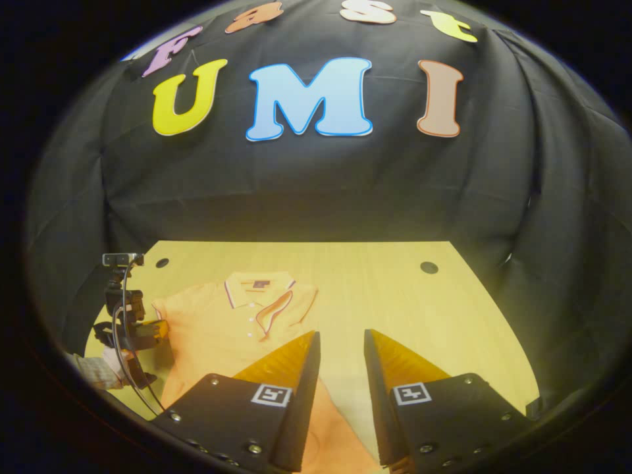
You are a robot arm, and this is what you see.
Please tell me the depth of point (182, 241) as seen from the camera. 70.9 cm
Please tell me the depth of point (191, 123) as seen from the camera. 49.5 cm
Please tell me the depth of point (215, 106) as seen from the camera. 48.0 cm
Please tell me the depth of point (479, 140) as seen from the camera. 42.9 cm
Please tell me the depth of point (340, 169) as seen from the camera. 56.4 cm
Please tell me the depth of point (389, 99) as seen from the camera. 43.4 cm
